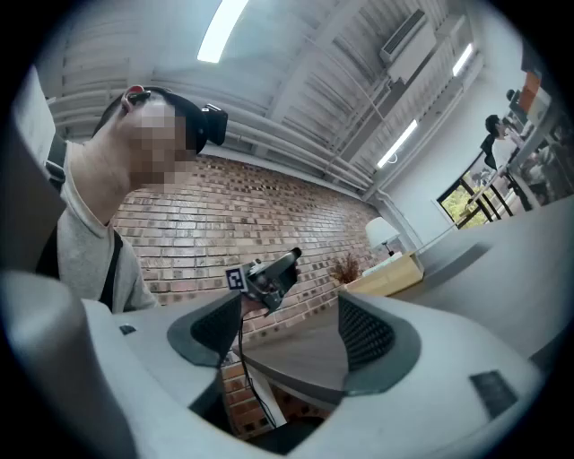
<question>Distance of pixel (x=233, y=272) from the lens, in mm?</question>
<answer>Close to 238 millimeters.</answer>
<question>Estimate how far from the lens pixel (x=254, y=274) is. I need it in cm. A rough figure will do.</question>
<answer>Approximately 25 centimeters.</answer>
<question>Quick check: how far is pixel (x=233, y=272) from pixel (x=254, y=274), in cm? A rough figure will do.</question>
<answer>Straight line: 4 centimeters.</answer>
